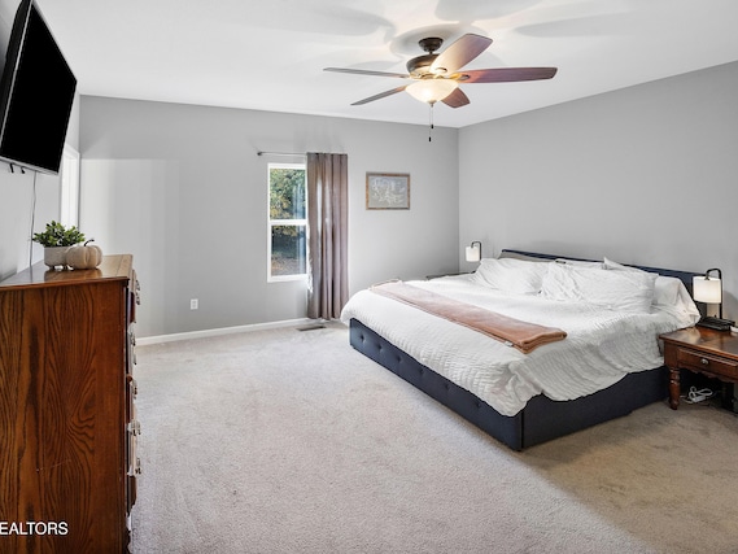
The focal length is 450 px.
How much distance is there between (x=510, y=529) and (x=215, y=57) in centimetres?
346

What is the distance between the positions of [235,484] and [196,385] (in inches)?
57.6

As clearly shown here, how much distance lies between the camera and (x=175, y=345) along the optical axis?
455 cm

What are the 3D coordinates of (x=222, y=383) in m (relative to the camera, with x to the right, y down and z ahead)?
(-1.18, 0.86, 3.59)

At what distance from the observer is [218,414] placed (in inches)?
120

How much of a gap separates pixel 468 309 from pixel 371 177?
2.76 metres

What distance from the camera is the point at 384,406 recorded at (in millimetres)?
3179

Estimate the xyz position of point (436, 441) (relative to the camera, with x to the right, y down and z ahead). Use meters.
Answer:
(0.40, 0.99, 2.69)

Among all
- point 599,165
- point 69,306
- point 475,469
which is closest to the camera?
point 69,306

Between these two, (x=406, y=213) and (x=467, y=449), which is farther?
(x=406, y=213)

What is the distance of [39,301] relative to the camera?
1544mm

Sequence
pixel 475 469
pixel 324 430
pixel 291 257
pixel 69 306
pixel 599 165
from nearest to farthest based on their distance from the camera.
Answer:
1. pixel 69 306
2. pixel 475 469
3. pixel 324 430
4. pixel 599 165
5. pixel 291 257

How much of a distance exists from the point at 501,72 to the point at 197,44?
6.59 ft

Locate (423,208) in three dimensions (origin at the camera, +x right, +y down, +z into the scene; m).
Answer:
(0.73, -0.93, 6.03)

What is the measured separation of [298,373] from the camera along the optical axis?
383cm

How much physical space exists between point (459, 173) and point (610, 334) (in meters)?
3.73

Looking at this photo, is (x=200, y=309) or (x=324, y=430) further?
(x=200, y=309)

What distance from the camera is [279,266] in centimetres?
528

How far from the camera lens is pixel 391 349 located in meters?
3.76

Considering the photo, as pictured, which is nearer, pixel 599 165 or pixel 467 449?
pixel 467 449

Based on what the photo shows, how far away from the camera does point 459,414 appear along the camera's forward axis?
2.99m

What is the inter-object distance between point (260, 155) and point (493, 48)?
9.26 ft

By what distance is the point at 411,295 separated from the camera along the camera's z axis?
13.1 ft
